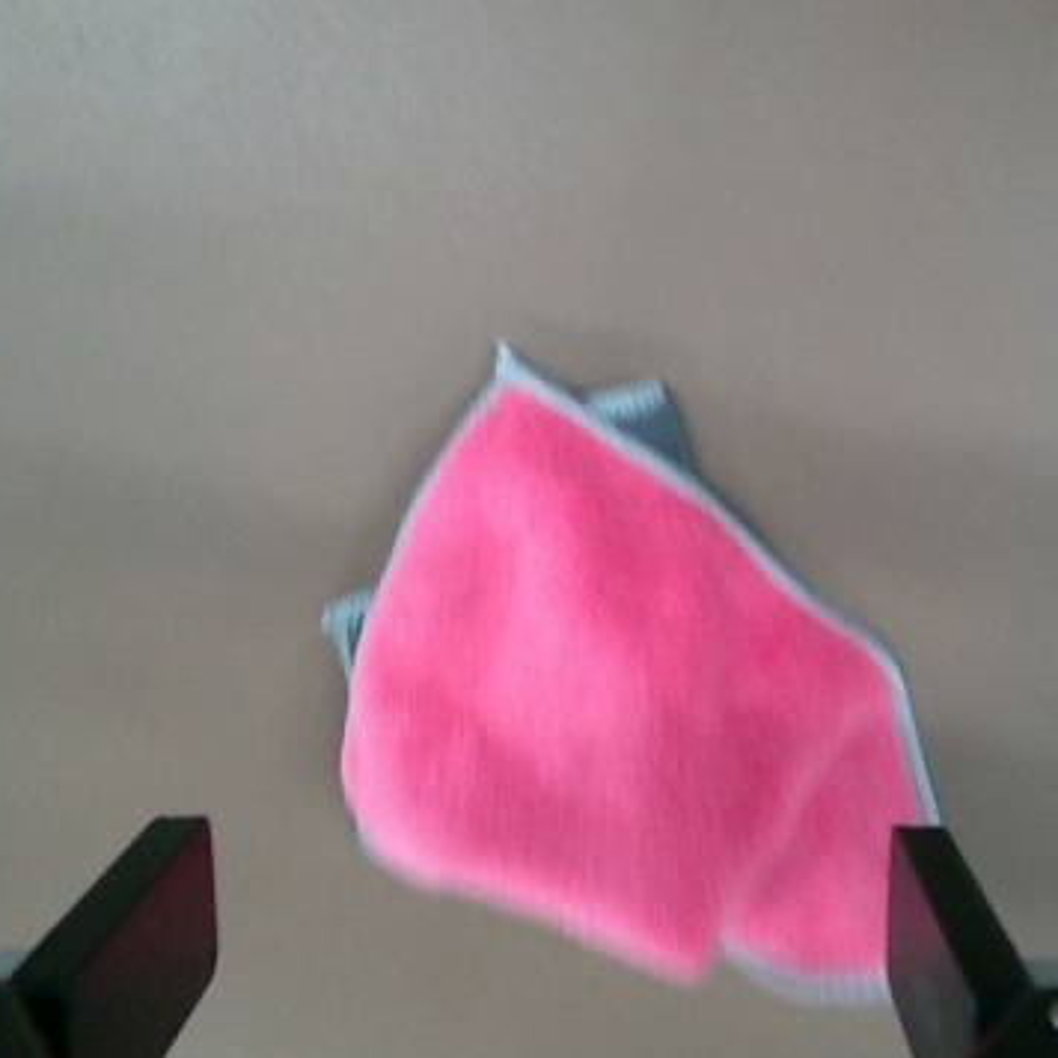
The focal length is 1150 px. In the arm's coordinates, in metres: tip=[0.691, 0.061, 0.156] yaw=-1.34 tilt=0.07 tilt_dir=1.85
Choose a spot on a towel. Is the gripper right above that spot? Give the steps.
Towel: pixel (619, 738)
Going straight down, the gripper lands at: (623, 616)
Gap right in the image ≈ 0.000 m
Gap up in the image ≈ -0.028 m
Image right, in the arm's axes = (cos(yaw), sin(yaw)) = (cos(-1.34), sin(-1.34)) = (0.229, -0.973)
Image up, in the arm's axes = (-sin(yaw), cos(yaw)) = (0.973, 0.229)
Move = gap right · image right + gap up · image up = 0.000 · (0.229, -0.973) + (-0.028) · (0.973, 0.229) = (-0.027, -0.006) m
Target = tip + move = (0.691, 0.061) + (-0.027, -0.006) = (0.664, 0.055) m
Distance to move = √((-0.027)² + (-0.006)²) = 0.028 m
Lined up (within 0.02 m)? 0.028 ≥ 0.02, so no
